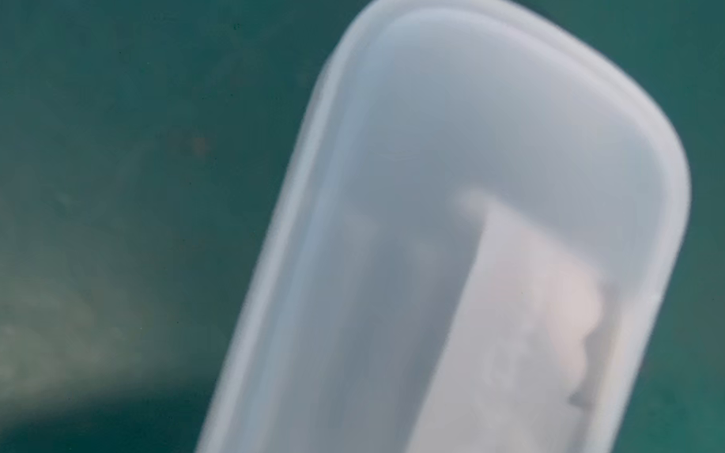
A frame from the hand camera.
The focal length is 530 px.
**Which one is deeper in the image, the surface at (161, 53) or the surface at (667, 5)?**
The surface at (667, 5).

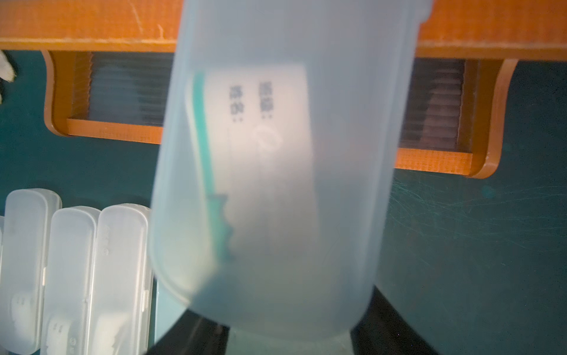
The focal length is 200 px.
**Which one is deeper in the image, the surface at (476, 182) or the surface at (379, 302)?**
The surface at (476, 182).

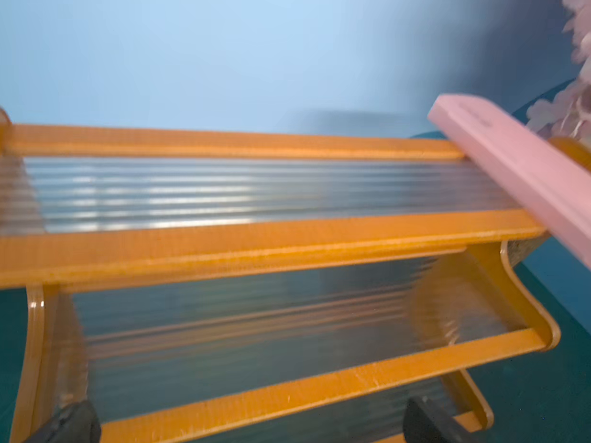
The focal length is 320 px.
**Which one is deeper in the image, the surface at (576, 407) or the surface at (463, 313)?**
The surface at (576, 407).

